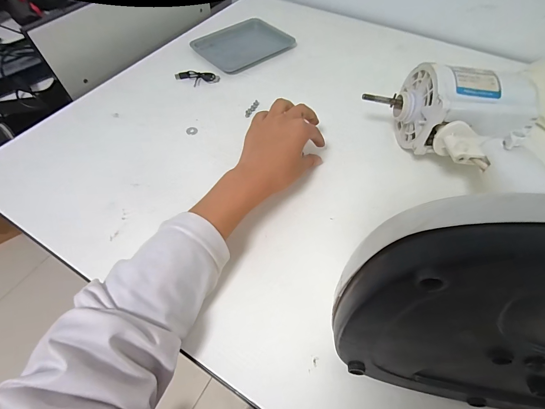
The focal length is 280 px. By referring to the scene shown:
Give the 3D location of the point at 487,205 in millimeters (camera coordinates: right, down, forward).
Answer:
(95, 0, 123)

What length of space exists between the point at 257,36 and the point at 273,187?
1.362 feet

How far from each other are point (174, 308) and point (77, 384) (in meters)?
0.07

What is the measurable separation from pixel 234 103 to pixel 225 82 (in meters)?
0.07

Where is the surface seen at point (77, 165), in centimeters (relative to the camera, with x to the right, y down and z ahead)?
(-25.0, -5.0, 35.7)

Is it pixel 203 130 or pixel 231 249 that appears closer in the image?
pixel 231 249

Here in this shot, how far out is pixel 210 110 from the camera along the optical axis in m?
0.43

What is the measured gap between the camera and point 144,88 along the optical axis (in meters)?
0.46

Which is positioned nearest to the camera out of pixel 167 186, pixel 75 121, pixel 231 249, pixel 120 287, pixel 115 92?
pixel 120 287

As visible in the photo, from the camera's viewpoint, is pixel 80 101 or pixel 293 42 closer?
pixel 80 101

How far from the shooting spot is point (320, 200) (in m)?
0.34

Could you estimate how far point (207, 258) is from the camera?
244 millimetres

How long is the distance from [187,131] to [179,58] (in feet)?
0.62

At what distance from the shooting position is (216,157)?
15.17 inches

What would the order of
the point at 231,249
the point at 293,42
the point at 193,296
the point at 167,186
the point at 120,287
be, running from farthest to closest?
1. the point at 293,42
2. the point at 167,186
3. the point at 231,249
4. the point at 193,296
5. the point at 120,287

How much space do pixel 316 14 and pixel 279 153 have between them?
503mm

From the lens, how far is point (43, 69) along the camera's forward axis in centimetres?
47.3

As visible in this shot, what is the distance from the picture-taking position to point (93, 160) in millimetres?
366

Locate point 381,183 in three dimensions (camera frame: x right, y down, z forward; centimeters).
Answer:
(14.2, -2.7, 36.4)

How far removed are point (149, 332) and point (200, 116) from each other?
1.051 ft

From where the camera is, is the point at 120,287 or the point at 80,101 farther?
the point at 80,101

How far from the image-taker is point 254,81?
48.0 centimetres

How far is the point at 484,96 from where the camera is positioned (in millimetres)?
315
